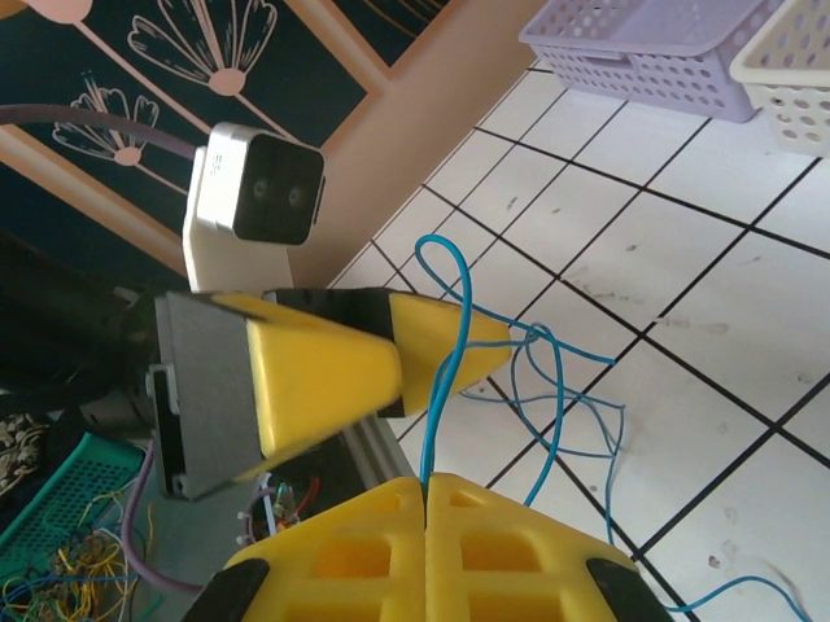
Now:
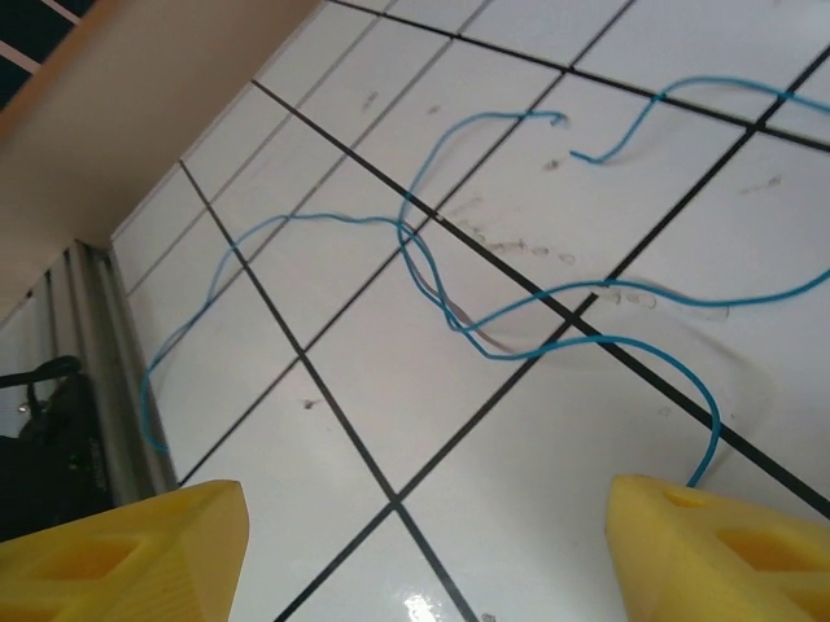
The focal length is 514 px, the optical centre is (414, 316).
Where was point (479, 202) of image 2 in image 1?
[586, 270]
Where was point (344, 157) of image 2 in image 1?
[496, 240]
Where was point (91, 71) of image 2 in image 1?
hidden
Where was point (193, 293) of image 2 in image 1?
hidden
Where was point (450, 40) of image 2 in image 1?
[567, 164]
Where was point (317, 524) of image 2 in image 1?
[491, 452]
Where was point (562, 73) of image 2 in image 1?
[638, 191]
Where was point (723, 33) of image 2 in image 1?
[735, 170]
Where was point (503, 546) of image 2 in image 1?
[601, 453]
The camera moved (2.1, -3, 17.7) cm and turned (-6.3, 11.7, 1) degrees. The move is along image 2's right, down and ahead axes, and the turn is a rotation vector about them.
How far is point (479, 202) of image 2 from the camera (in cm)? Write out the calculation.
Same point in image 1: (586, 270)
Lens distortion: small
Without the rotation = (586, 270) rotated by (6.3, -11.7, -1) degrees = (476, 213)
Parallax in y = 213 - 202 = 11 px
Pixels from centre = 213 - 316 = -103 px
Depth = (focal length * move down - pixels from centre * move ahead) / parallax = (514 * (-3) - (-103) * 17.7) / 11 = (-1542 - (-1823.1)) / 11 = 281.1 / 11 = 25.6 cm
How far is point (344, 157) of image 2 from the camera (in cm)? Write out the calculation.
Same point in image 1: (496, 240)
Lens distortion: small
Without the rotation = (496, 240) rotated by (6.3, -11.7, -1) degrees = (389, 182)
Parallax in x = 389 - 344 = 45 px
Pixels from centre = 389 - 414 = -25 px
Depth = (focal length * move right - pixels from centre * move ahead) / parallax = (514 * 2.1 - (-25) * 17.7) / 45 = (1079.4 - (-442.5)) / 45 = 1521.9 / 45 = 33.8 cm
